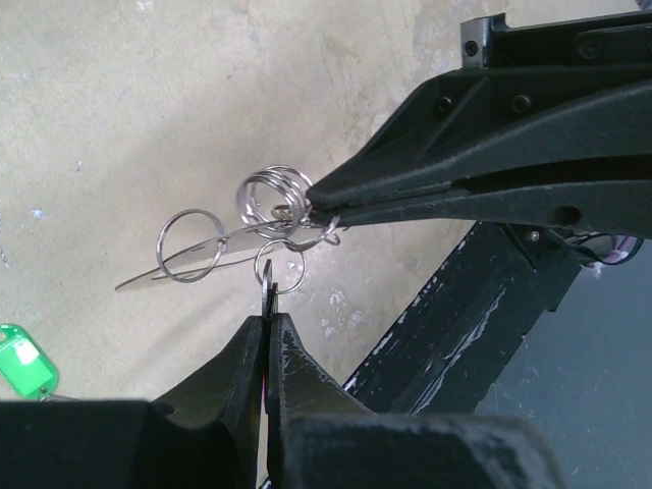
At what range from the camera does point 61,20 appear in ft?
0.827

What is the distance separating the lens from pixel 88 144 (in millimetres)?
257

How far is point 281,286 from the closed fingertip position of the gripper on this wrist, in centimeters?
16.8

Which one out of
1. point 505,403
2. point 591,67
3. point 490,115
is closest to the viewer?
point 591,67

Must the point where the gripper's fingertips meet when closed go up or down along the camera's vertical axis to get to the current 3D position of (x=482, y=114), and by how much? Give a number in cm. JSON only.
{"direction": "up", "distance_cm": 7.4}

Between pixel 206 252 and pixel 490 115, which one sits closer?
pixel 490 115

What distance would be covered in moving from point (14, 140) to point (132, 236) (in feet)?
0.280

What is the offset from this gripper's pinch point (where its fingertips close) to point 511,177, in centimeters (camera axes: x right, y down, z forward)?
(7.8, -4.8, -0.2)

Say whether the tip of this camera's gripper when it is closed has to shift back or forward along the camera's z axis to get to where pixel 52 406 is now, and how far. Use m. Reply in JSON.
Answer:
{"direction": "back", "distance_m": 0.115}

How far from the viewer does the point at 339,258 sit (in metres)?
0.338

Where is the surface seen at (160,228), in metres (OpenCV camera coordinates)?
(-0.107, -0.010, 0.276)

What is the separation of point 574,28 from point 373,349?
0.254 m

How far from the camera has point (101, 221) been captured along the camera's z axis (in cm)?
25.9

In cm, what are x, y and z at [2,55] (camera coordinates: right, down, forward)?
(-18.6, -10.9, 23.7)

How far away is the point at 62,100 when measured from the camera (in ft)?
0.823

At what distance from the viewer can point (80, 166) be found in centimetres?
25.5

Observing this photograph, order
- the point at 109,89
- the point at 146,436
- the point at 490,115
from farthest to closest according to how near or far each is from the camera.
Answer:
the point at 109,89
the point at 490,115
the point at 146,436

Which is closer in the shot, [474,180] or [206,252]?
[474,180]

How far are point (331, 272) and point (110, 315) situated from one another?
0.516 ft

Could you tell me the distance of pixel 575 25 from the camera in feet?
0.506

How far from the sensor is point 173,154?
0.281 metres

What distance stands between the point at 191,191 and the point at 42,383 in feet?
0.476

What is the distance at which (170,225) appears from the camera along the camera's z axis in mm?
278

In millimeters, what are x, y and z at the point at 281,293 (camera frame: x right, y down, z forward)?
(-32, 35, 310)

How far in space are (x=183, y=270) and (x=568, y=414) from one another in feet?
1.309

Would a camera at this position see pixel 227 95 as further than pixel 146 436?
Yes

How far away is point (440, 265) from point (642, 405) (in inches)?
12.47
